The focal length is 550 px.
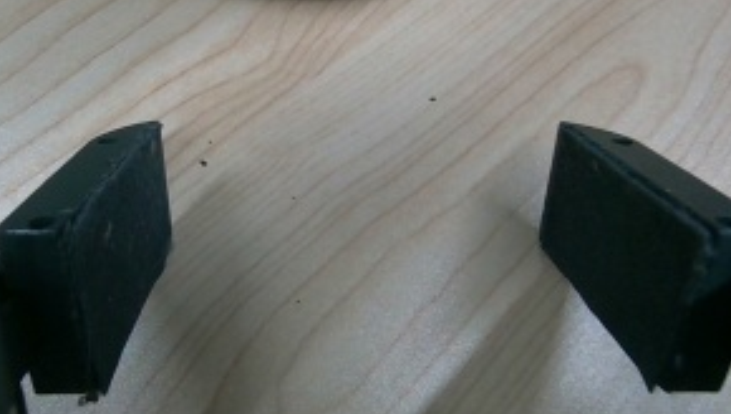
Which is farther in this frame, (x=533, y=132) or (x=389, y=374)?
(x=533, y=132)

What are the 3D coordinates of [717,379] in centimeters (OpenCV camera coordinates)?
(4.1, 2.0, 6.9)

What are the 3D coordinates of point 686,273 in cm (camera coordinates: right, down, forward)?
(3.5, 0.7, 6.4)

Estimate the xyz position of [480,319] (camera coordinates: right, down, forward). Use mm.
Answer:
(20, 20, 102)

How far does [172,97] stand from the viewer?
113mm

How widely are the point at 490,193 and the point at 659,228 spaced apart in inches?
1.77

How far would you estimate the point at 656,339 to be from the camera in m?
0.070

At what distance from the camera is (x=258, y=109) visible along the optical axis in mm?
114

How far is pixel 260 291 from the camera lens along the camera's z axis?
100mm

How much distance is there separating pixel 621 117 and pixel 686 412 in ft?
0.191

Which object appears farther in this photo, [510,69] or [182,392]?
[510,69]

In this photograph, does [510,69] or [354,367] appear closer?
[354,367]

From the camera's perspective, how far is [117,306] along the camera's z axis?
73 millimetres

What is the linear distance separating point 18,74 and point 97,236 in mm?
69

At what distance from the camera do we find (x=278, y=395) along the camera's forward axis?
94 mm

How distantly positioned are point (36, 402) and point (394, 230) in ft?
0.227

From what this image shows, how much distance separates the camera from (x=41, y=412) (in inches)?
3.51

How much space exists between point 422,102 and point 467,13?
27 mm

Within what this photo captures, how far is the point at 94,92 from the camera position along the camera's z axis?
0.368 feet

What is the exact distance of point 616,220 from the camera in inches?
2.98
